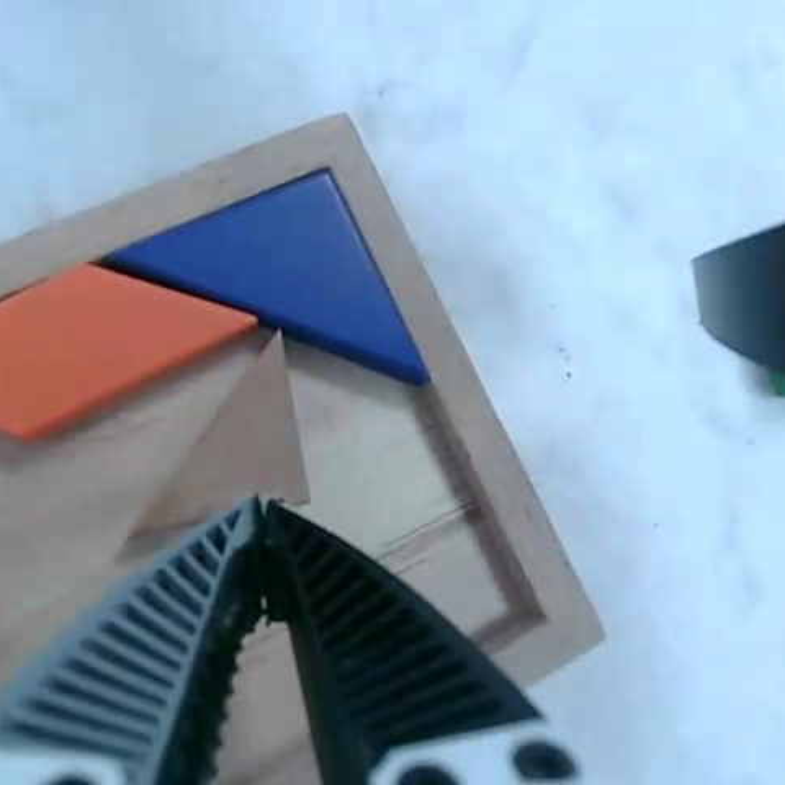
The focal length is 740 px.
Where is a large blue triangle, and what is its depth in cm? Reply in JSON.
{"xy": [283, 257], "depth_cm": 14.6}
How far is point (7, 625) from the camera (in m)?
0.135
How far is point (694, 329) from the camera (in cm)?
17.2
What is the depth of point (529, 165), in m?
0.171
